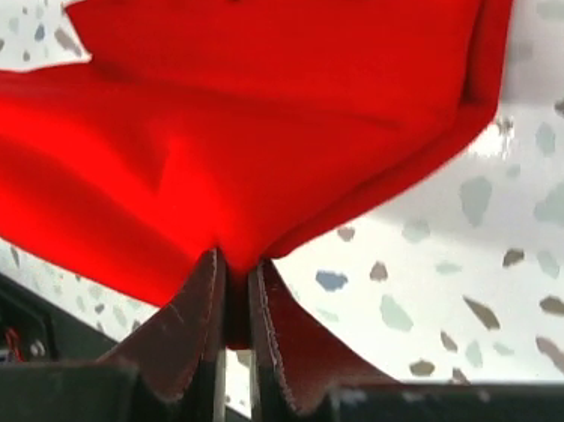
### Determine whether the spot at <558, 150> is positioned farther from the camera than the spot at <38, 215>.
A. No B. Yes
B.

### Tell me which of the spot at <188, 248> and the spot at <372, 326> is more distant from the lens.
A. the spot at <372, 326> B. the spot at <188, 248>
A.

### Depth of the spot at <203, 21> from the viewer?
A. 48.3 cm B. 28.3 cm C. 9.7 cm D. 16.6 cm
B.

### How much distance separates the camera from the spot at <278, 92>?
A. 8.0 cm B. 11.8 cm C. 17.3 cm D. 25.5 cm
D.

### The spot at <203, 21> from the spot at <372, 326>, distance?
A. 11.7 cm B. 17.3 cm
B.

